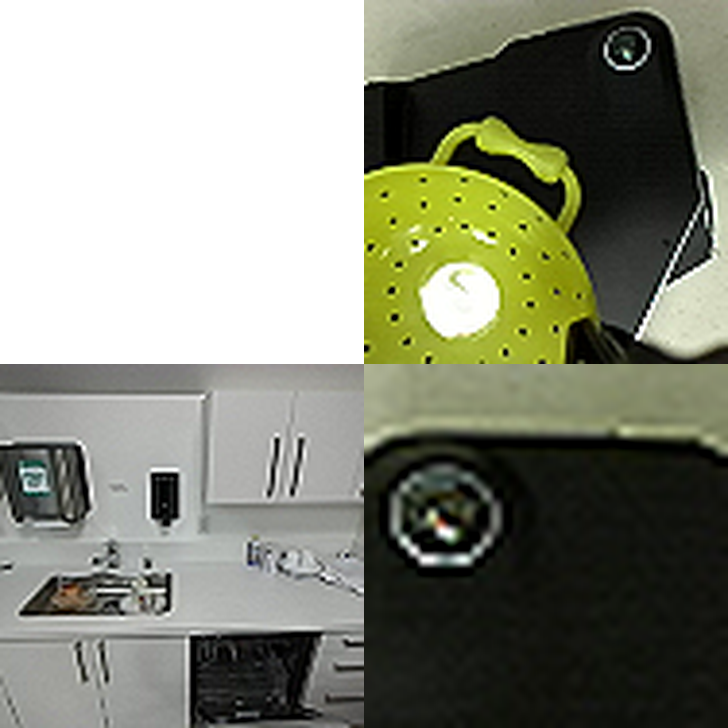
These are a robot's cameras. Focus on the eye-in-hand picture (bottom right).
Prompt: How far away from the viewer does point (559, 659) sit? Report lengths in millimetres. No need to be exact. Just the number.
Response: 459

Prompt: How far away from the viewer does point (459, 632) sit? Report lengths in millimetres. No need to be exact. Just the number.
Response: 460

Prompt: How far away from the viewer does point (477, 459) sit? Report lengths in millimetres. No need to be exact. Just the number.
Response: 482

